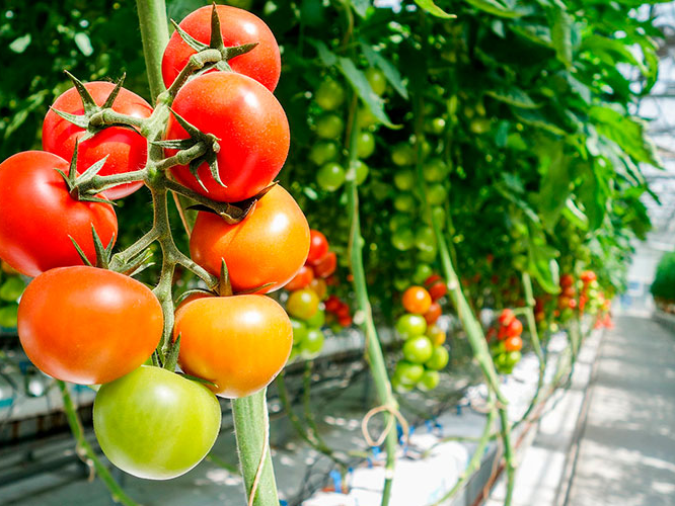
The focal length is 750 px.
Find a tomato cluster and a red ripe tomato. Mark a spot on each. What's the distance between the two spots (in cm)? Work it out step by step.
Tomato cluster: pixel (219, 245), depth ≈ 34.8 cm
Red ripe tomato: pixel (88, 324), depth ≈ 29.9 cm
Difference in the image plane ≈ 5.9 cm
Depth difference = 34.8 - 29.9 = 4.9 cm
Distance = √(difference in the image plane² + depth difference²) = √(5.9² + 4.9²) = 7.7 cm
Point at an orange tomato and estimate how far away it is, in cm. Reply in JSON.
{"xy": [233, 342], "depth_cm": 33.4}
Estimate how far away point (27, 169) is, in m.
0.328
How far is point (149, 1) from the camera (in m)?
0.373
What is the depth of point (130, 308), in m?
0.303
